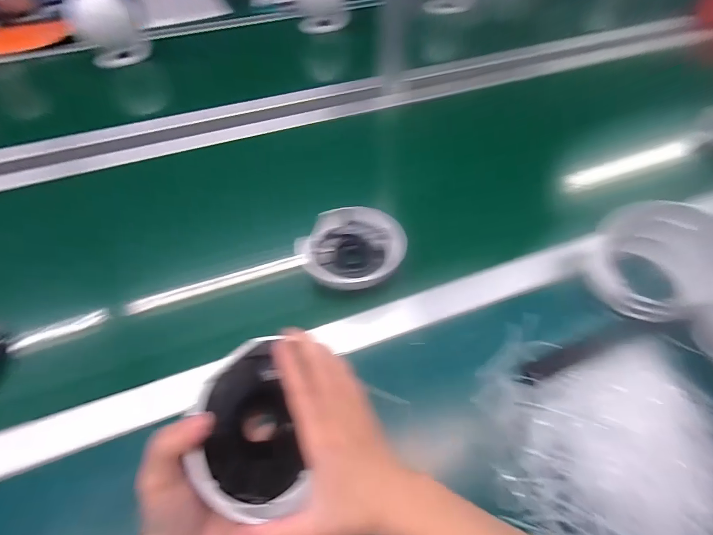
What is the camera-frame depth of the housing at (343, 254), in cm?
44.7
